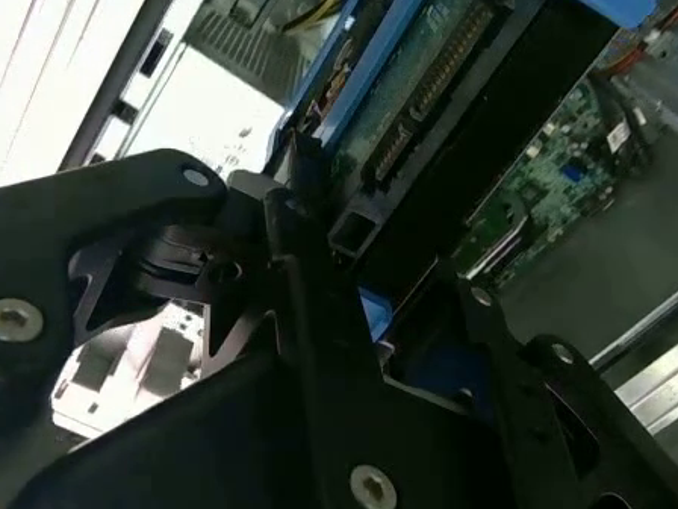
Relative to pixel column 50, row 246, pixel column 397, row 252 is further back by 0.048 m.
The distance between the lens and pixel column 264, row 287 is 0.098 m.
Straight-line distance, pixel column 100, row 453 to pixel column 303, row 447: 0.021 m.
